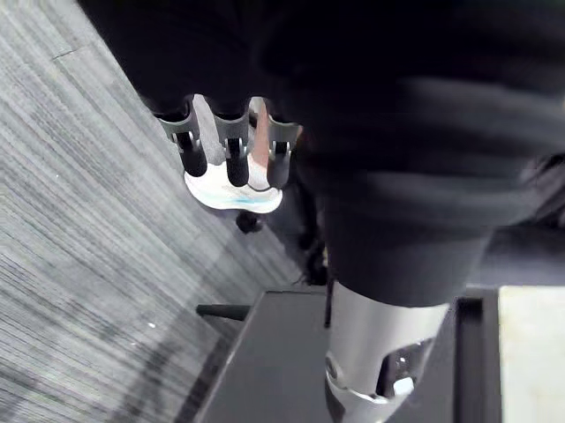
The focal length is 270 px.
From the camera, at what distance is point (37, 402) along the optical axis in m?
0.46

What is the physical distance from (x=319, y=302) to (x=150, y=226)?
0.45m

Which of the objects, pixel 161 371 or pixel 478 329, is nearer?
pixel 478 329

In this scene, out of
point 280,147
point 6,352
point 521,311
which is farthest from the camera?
point 6,352

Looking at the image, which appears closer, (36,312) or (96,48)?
(36,312)

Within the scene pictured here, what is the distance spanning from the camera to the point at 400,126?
49mm

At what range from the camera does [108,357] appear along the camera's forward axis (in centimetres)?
55.5

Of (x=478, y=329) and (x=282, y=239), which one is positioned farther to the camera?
(x=282, y=239)

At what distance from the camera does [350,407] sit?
3.59 inches

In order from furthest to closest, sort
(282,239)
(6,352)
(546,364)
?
(282,239)
(6,352)
(546,364)

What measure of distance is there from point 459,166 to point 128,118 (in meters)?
0.75

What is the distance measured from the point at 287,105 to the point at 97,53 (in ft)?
2.52

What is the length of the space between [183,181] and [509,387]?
74.3 cm

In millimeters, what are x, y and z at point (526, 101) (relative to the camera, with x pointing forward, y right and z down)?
(43, 39, -19)

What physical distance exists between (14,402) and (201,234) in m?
0.47

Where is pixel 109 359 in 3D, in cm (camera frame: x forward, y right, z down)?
(55.8, -37.4, 29.0)

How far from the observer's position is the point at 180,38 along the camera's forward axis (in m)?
0.06

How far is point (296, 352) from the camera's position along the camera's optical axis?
41.5cm

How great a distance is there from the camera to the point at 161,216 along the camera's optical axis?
67.5 centimetres

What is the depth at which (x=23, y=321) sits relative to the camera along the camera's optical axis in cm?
45.8

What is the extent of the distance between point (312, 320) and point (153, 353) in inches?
16.86

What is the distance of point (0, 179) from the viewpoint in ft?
1.49

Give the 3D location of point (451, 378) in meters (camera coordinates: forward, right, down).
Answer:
(0.285, 0.173, 0.169)
